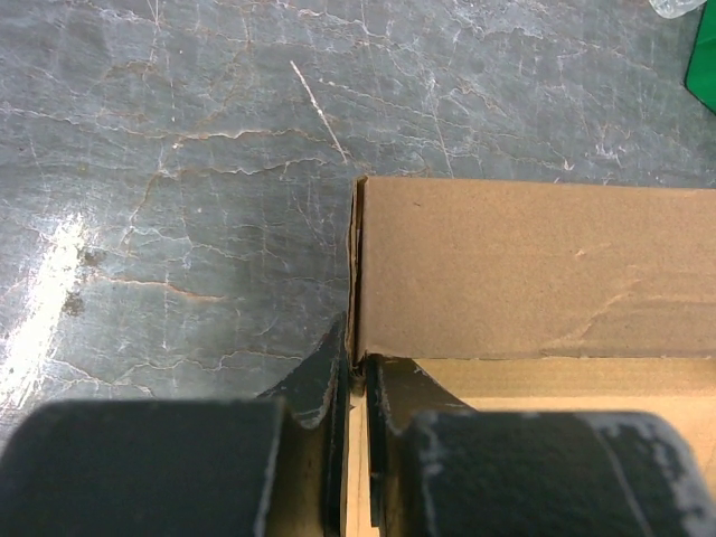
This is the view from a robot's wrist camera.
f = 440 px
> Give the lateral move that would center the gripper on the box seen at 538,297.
With respect to the gripper tips, the lateral displacement of the box seen at 538,297 is 4 centimeters right.
